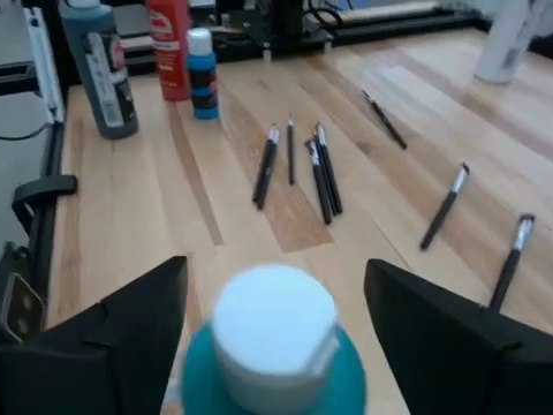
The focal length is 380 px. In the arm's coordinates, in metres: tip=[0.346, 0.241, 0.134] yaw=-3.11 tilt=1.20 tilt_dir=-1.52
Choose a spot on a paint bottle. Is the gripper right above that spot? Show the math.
Paint bottle: pixel (112, 84)
Going straight down, the gripper lands: below the image
Gap right in the image ≈ -0.154 m
Gap up in the image ≈ 0.316 m
Image right, in the arm's axes = (cos(yaw), sin(yaw)) = (cos(-3.11), sin(-3.11)) = (-1.000, -0.032)
Image up, in the arm's axes = (-sin(yaw), cos(yaw)) = (0.032, -1.000)
Move = gap right × image right + gap up × image up = -0.154 × (-1.000, -0.032) + 0.316 × (0.032, -1.000) = (0.164, -0.311) m
New position = tip + move = (0.346, 0.241) + (0.164, -0.311) = (0.510, -0.070) m
Length of the move = √(0.164² + (-0.311)²) = 0.352 m
Lined up (within 0.02 m)? 0.352 ≥ 0.02, so no
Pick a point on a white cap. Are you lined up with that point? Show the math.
White cap: pixel (199, 35)
Going straight down, the gripper lands: below the image
Gap right in the image ≈ -0.060 m
Gap up in the image ≈ 0.365 m
Image right, in the arm's axes = (cos(yaw), sin(yaw)) = (cos(-3.11), sin(-3.11)) = (-1.000, -0.032)
Image up, in the arm's axes = (-sin(yaw), cos(yaw)) = (0.032, -1.000)
Move = gap right × image right + gap up × image up = -0.060 × (-1.000, -0.032) + 0.365 × (0.032, -1.000) = (0.072, -0.363) m
New position = tip + move = (0.346, 0.241) + (0.072, -0.363) = (0.418, -0.122) m
Length of the move = √(0.072² + (-0.363)²) = 0.370 m
Lined up (within 0.02 m)? 0.370 ≥ 0.02, so no
